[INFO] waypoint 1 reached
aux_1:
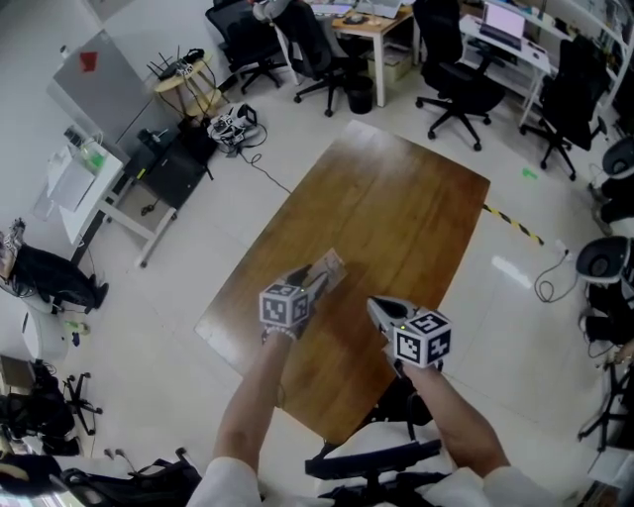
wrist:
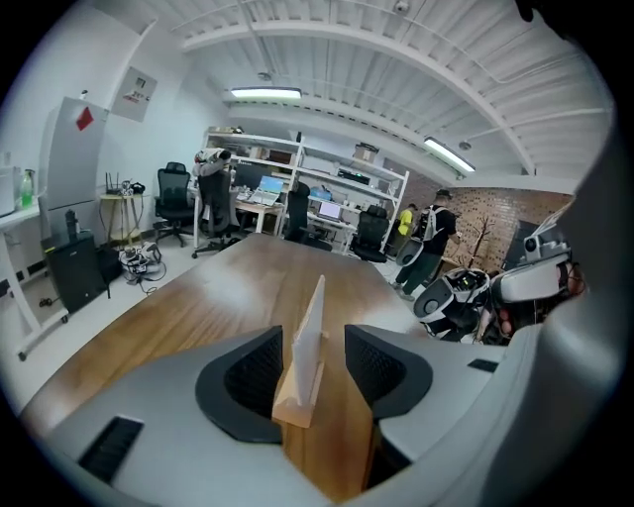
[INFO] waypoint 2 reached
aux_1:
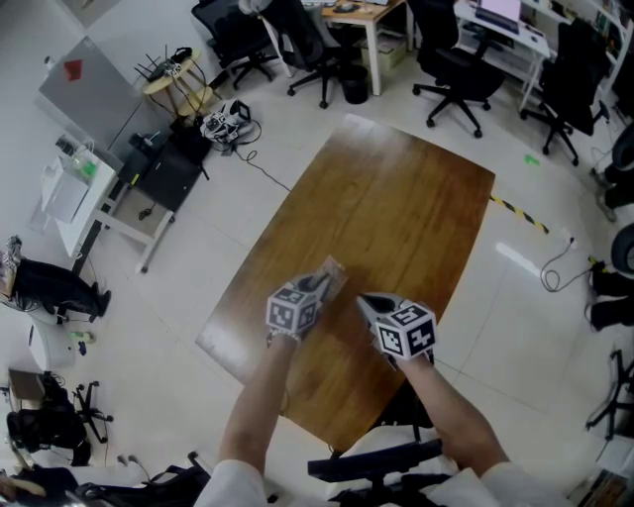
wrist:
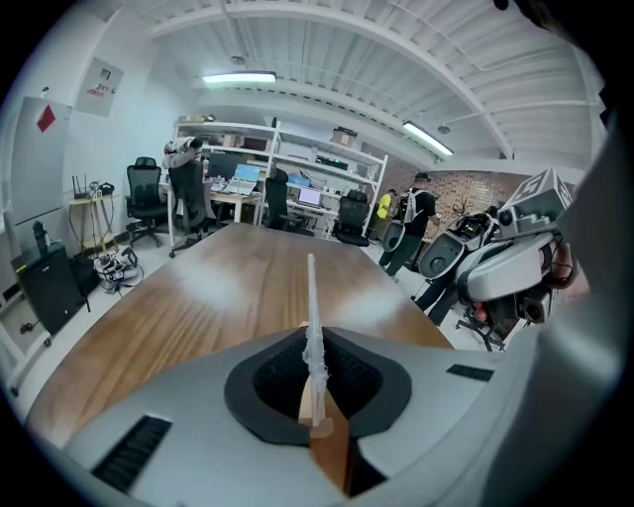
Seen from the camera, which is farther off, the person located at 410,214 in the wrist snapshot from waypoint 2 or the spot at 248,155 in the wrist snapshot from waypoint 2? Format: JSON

{"estimate": "spot at 248,155 in the wrist snapshot from waypoint 2"}

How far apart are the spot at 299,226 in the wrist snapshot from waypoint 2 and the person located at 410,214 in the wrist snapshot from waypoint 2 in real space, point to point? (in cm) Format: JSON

{"estimate_cm": 149}

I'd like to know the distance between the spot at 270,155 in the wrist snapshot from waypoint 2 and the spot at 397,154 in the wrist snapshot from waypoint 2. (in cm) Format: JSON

{"estimate_cm": 304}

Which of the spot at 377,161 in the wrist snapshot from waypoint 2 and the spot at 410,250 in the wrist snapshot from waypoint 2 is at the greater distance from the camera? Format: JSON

{"estimate": "spot at 377,161 in the wrist snapshot from waypoint 2"}

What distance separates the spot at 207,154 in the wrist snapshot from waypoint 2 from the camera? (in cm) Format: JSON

{"estimate_cm": 227}

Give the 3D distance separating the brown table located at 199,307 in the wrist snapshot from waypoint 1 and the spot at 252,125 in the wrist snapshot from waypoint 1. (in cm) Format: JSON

{"estimate_cm": 424}

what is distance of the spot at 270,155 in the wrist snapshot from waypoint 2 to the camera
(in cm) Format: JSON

{"estimate_cm": 211}

